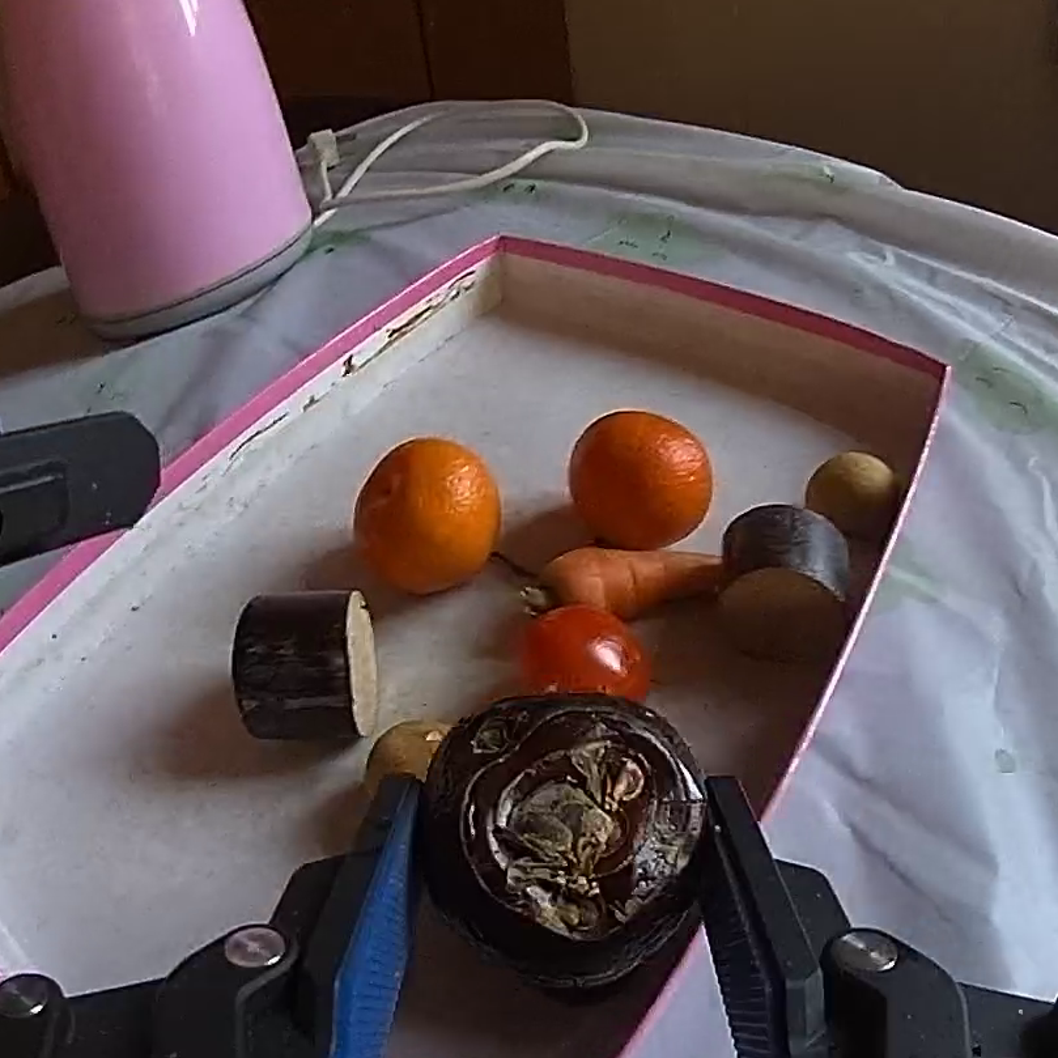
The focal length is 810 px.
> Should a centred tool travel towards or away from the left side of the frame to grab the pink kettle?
towards
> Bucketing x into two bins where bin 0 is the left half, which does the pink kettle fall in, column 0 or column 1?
column 0
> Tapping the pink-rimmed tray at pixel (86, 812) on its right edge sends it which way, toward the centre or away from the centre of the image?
away from the centre
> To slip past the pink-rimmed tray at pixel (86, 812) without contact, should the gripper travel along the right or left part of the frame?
right
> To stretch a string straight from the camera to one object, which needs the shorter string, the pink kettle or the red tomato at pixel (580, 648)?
the red tomato
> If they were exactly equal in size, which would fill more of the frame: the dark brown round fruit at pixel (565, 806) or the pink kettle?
the dark brown round fruit
